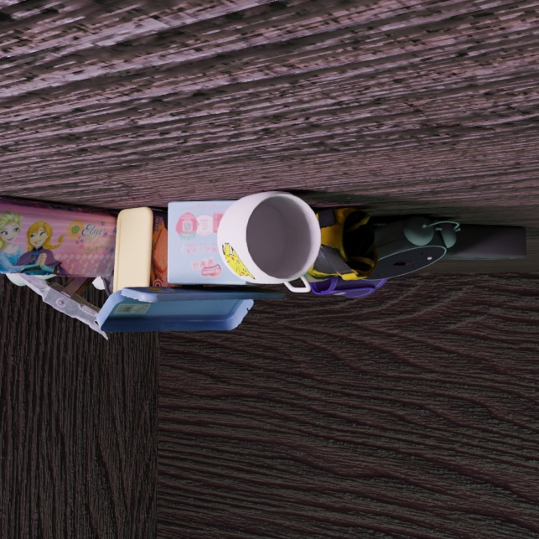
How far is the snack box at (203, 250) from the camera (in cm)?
89.2
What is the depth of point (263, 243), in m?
0.758
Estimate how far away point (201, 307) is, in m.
0.883
